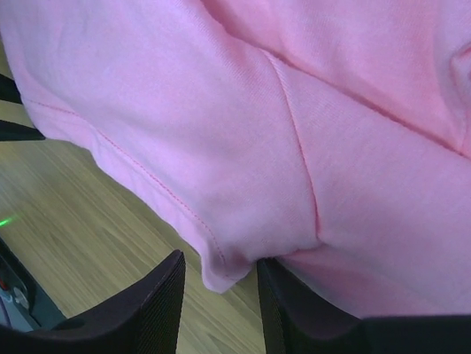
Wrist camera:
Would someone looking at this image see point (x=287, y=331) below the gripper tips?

Yes.

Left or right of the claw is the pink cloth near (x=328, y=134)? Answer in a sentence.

To center on the pink cloth, the arm must translate right.

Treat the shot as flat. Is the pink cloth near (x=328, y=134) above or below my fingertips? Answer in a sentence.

The pink cloth near (x=328, y=134) appears above the fingertips in the shot.

